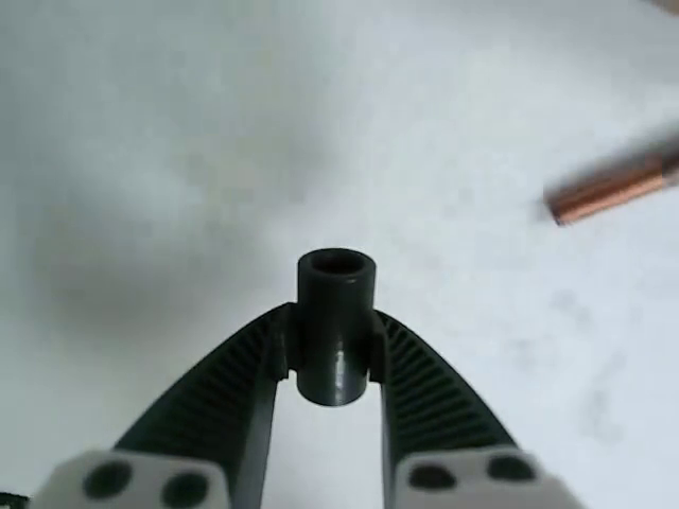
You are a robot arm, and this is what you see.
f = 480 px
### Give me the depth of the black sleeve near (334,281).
About 0.112 m.

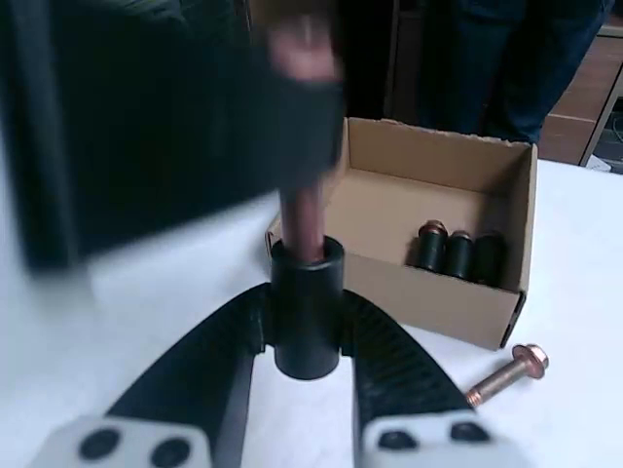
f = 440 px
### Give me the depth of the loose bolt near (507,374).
About 0.242 m.

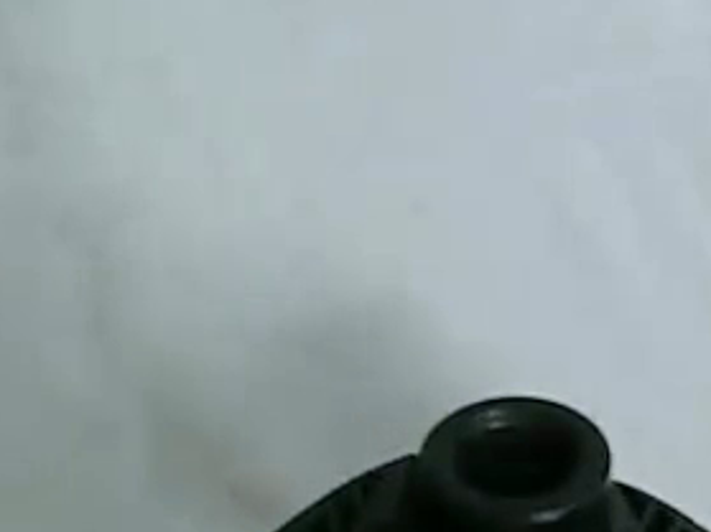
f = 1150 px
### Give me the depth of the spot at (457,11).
About 0.151 m.

